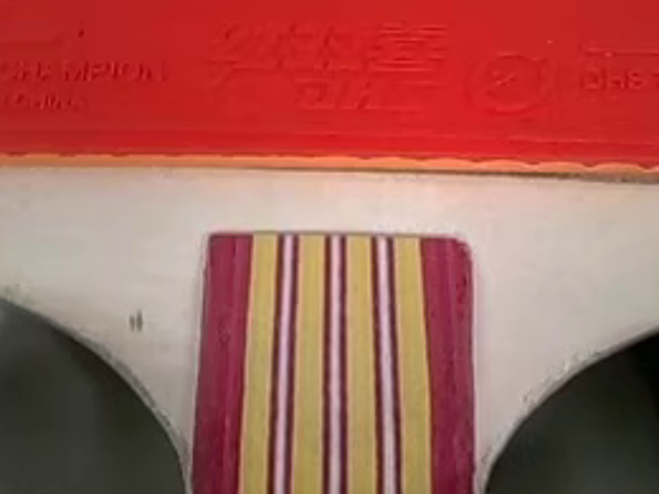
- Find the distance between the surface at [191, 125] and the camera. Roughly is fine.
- 10 cm.
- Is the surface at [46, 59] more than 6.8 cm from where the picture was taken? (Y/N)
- Y.
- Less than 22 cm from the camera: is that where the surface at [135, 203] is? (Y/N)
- Y.
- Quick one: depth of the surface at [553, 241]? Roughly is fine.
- 9 cm.
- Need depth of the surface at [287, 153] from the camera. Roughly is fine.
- 10 cm.
